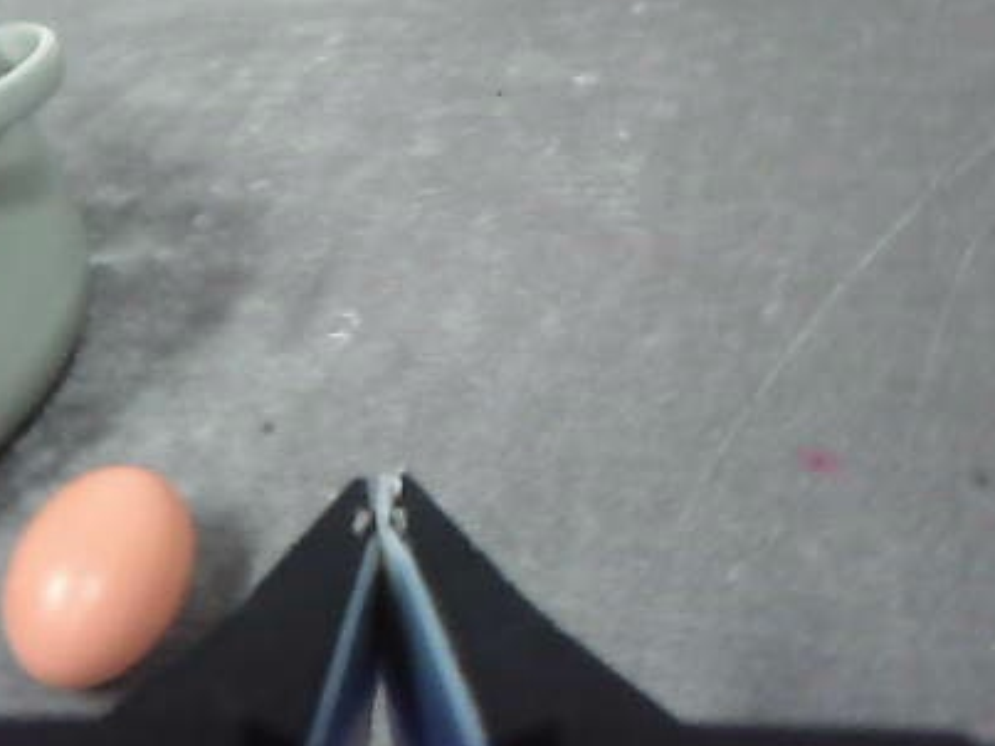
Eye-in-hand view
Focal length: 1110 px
Is the egg located at (97, 584) lost if only the left half of the frame is kept?
No.
Suppose a robot drags the egg located at (97, 584) a little to the right. Relative to the image, is that toward the centre or away from the centre?
Toward the centre.
